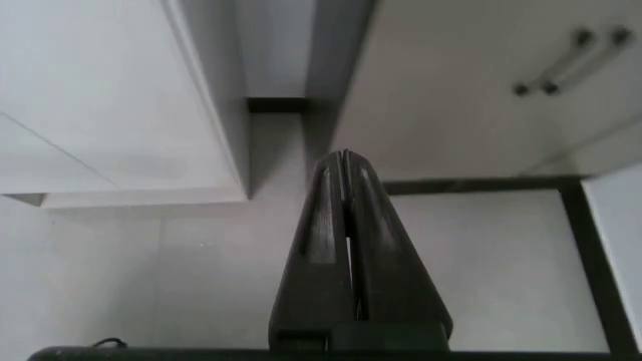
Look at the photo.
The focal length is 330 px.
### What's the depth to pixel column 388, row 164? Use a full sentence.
From the viewpoint of this photo, pixel column 388, row 164 is 76.8 centimeters away.

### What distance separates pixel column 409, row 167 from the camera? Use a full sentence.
From the look of it, pixel column 409, row 167 is 81.7 centimeters from the camera.

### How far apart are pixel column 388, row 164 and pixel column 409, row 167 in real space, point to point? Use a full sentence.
The distance separating pixel column 388, row 164 and pixel column 409, row 167 is roughly 8.1 centimeters.

